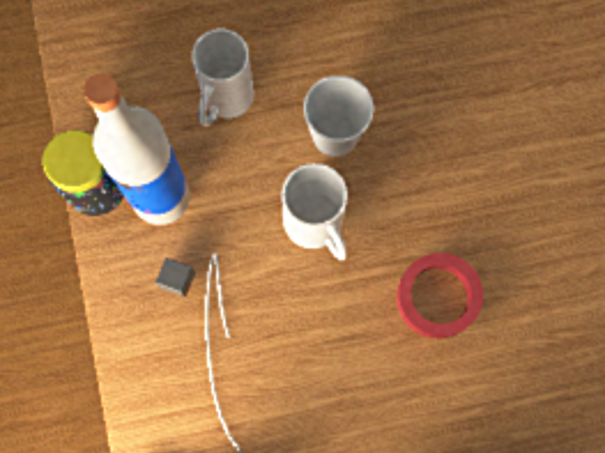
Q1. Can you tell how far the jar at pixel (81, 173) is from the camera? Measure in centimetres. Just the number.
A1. 89.3

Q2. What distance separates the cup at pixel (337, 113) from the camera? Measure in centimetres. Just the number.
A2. 102.2

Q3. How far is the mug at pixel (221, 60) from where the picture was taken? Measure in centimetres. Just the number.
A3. 101.4

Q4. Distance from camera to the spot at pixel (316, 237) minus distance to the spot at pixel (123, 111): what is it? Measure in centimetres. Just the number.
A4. 19.3

